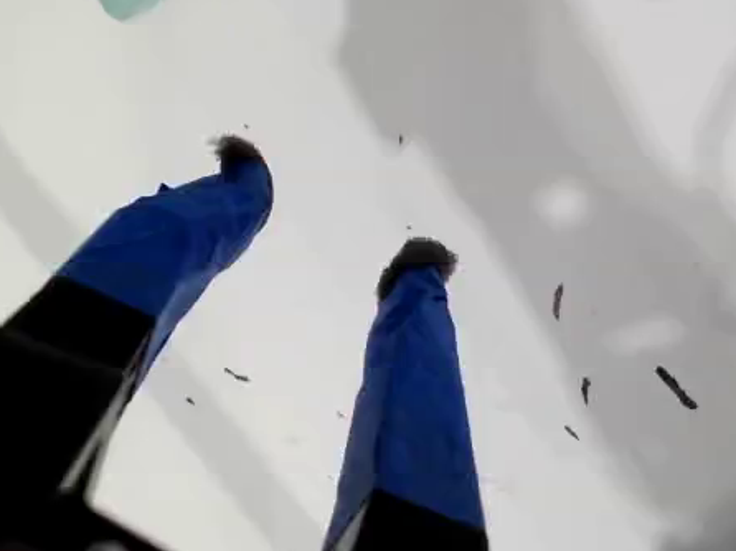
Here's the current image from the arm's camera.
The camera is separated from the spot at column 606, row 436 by 242 mm.
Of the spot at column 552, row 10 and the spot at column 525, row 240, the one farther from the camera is the spot at column 525, row 240.
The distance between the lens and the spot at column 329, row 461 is 304 mm.
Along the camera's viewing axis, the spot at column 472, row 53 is 211 mm out.
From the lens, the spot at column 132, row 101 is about 272 mm away.
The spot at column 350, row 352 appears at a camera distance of 275 mm.
